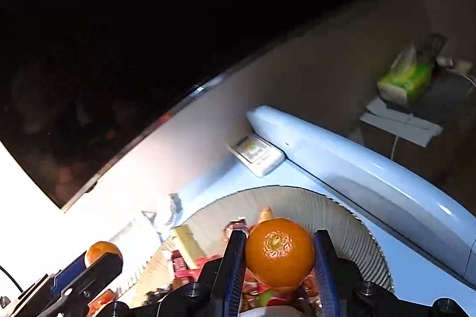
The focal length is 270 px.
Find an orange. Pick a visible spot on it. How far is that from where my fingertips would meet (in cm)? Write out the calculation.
Where the fingertips would meet: at (277, 243), depth: about 12.9 cm
Orange: at (279, 249), depth: about 10.6 cm
Forward = object depth - fingertip depth = 10.6 - 12.9 = -2.3 cm
Right of the fingertips: about 0.1 cm
Down from the fingertips: about -0.4 cm
Total distance = sqrt(forward^2 + right^2 + down^2) = sqrt((-2.3)^2 + 0.1^2 + (-0.4)^2) = 2.3 cm
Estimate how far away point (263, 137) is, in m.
0.47
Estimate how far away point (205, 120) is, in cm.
47.1
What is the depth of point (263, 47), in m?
0.35
